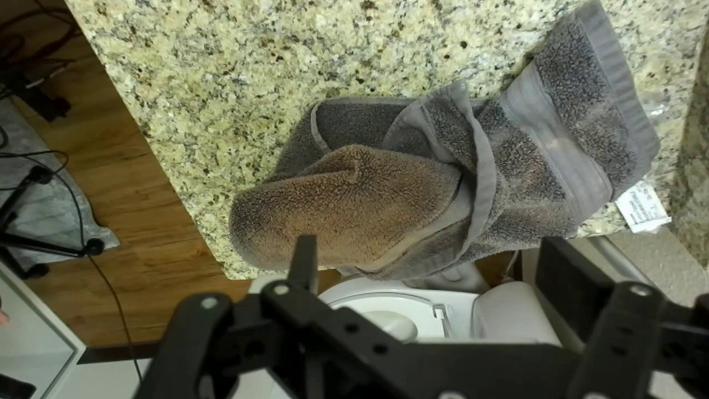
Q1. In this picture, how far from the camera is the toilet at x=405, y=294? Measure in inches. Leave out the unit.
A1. 48.7

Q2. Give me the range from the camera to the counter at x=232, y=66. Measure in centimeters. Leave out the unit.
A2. 40.1

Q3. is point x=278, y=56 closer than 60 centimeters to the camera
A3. yes

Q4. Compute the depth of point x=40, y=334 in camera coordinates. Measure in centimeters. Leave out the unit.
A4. 210.5

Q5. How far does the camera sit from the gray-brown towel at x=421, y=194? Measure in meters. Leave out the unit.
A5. 0.350

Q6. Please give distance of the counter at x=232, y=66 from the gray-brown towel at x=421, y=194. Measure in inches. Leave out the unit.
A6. 8.8

